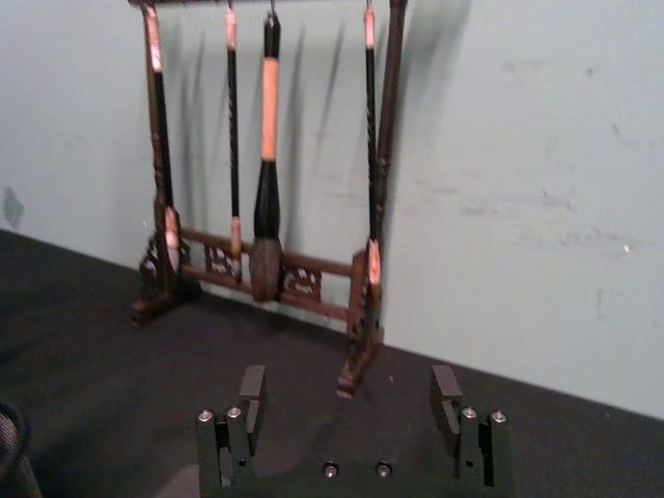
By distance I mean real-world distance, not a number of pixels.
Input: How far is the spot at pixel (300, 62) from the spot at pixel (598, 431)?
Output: It's about 41.9cm.
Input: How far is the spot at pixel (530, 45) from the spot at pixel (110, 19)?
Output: It's about 47.9cm.
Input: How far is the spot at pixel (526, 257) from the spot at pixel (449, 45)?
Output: It's about 19.2cm.
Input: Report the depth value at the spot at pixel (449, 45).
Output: Roughly 33.5cm.
